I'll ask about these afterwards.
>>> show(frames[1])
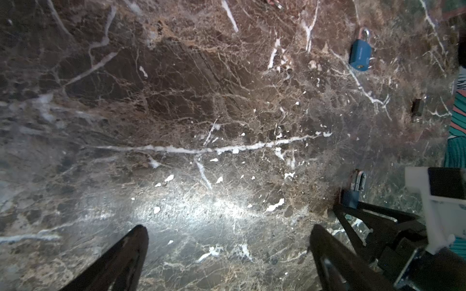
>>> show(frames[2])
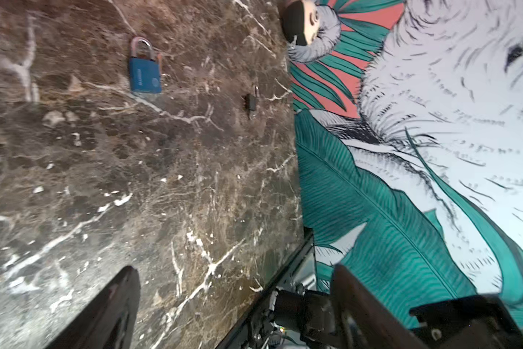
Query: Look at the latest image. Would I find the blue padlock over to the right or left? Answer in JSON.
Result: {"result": "left"}
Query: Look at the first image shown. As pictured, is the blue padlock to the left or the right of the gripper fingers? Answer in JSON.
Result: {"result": "right"}
